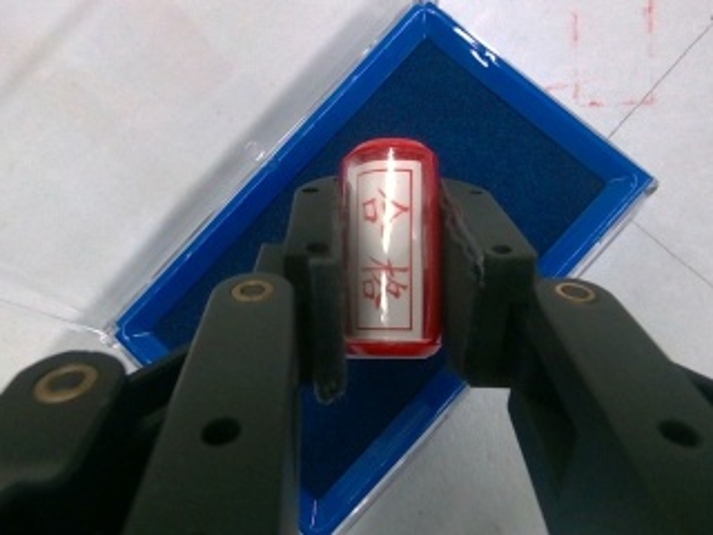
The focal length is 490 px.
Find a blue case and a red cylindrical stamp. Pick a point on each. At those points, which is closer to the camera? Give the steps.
Blue case: pixel (435, 92), depth: about 13.9 cm
Red cylindrical stamp: pixel (388, 168), depth: about 10.4 cm
Depths: 10.4 < 13.9
Answer: red cylindrical stamp
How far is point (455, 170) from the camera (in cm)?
13.6
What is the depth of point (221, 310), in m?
0.07
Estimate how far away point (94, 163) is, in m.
0.16
